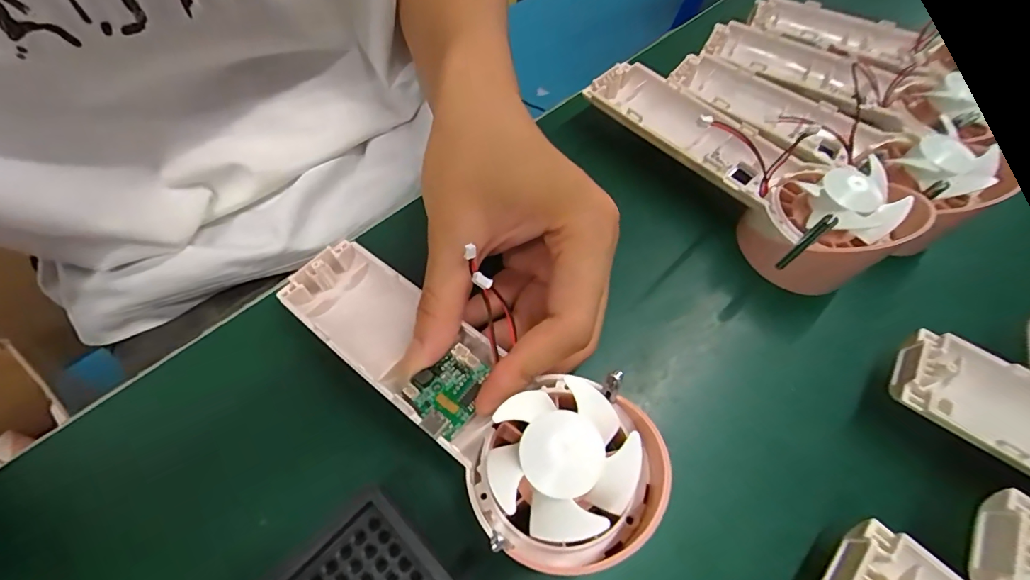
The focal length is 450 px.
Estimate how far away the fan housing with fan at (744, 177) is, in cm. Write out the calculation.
Endpoints: (616, 64), (870, 266)
Actual span ≈ 17.9 cm
Span in pixels = sqrt((870 - 616)^2 + (266 - 64)^2) = 325 px
Distance from the camera = focal length * actual span / span in pixels = 450 * 17.9 / 325 = 24.8 cm
